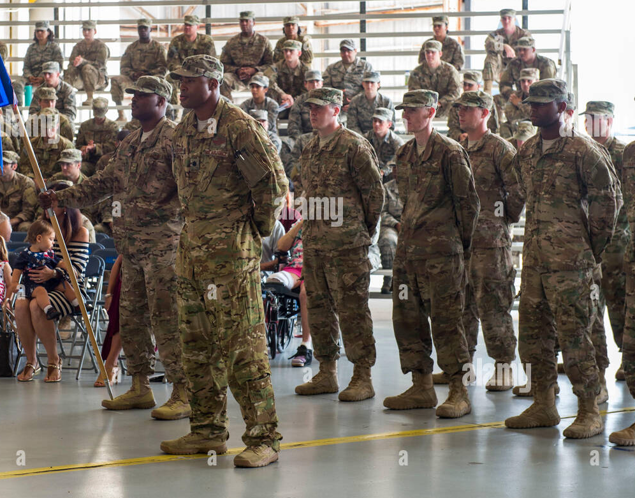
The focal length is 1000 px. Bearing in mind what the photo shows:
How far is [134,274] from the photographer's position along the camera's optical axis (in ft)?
20.1

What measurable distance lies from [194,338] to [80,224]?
3.09m

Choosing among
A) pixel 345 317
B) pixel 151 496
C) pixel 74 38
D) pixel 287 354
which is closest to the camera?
pixel 151 496

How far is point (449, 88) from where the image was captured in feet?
45.8

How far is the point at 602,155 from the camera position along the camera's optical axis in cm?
560

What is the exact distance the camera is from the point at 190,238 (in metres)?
4.94

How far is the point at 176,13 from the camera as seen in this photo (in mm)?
28262

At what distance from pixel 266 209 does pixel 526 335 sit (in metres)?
1.80

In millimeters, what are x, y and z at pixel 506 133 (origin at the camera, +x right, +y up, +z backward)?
(2380, 1457, -12602)

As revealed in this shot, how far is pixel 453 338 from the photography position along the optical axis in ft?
20.4

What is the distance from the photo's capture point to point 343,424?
590 centimetres

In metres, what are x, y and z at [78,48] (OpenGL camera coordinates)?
(-4.05, 3.38, -16.85)

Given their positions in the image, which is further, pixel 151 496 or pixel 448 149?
pixel 448 149

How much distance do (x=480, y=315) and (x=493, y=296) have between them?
6.6 inches

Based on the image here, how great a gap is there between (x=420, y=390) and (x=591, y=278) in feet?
4.73

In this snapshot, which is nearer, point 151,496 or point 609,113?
point 151,496

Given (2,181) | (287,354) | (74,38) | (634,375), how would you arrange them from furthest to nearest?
(74,38)
(2,181)
(287,354)
(634,375)

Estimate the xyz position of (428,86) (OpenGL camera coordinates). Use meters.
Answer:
(1.57, 2.29, -14.08)

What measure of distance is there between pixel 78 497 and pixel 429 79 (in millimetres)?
10806

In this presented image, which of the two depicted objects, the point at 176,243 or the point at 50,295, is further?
the point at 50,295

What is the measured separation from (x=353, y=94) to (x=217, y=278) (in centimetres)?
967

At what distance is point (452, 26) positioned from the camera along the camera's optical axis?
945 inches

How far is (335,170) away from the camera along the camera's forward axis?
22.1 ft
